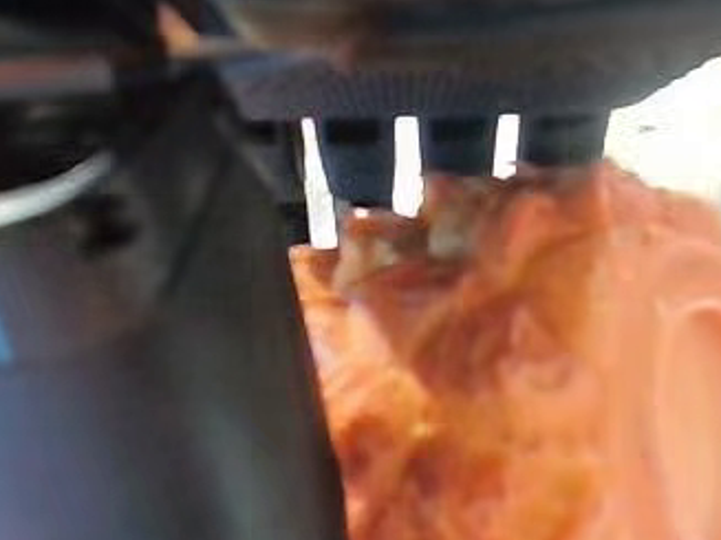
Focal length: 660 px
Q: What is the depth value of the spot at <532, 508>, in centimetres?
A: It's 7.5 cm away.
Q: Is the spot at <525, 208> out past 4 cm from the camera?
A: yes
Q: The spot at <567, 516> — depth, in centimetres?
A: It's about 7.4 cm away.
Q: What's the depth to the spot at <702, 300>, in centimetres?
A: Around 8.3 cm.
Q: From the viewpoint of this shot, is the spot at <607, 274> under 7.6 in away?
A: yes
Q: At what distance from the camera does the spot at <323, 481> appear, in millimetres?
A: Depth: 68 mm.
